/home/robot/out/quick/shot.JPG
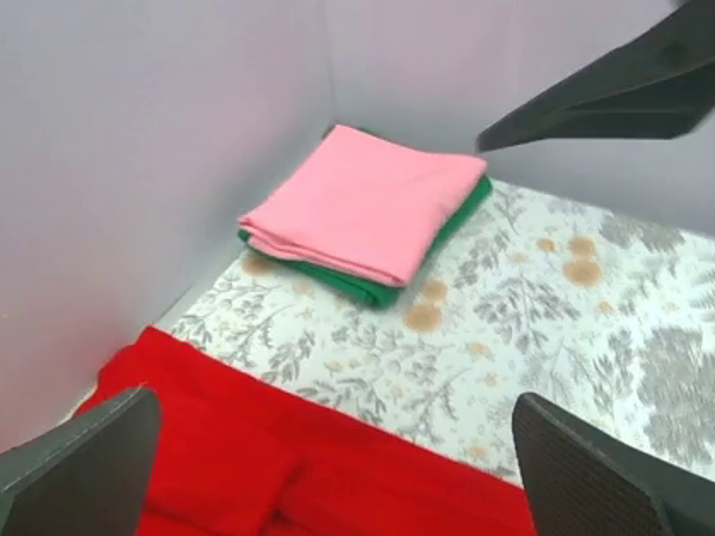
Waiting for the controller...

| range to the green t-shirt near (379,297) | 69.9 centimeters. |
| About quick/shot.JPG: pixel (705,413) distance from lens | 59.3 centimeters. |
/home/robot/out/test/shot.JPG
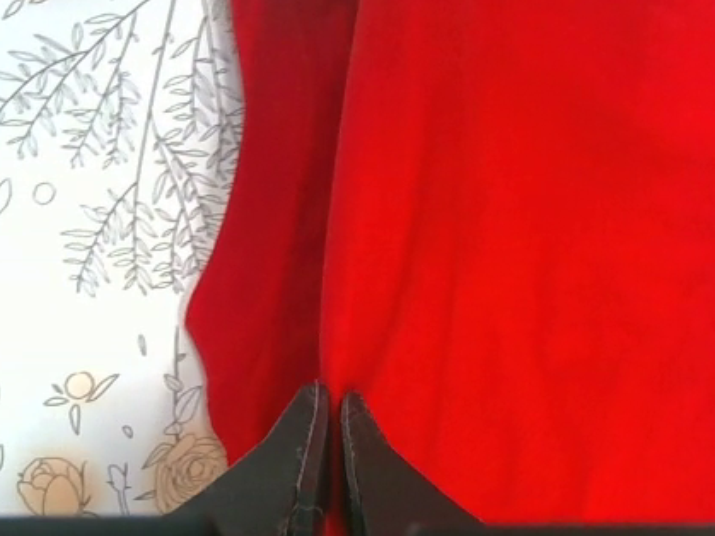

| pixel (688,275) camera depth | 23.3 centimeters. |
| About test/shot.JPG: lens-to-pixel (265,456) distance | 9.9 centimeters. |
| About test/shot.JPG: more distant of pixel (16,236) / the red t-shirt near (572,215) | The red t-shirt near (572,215). |
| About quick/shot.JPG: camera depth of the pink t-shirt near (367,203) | 75.3 centimeters. |
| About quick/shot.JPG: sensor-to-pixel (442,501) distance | 54.3 centimeters. |
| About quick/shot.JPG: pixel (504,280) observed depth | 72.6 centimeters. |
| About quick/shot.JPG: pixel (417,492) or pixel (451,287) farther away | Pixel (451,287). |
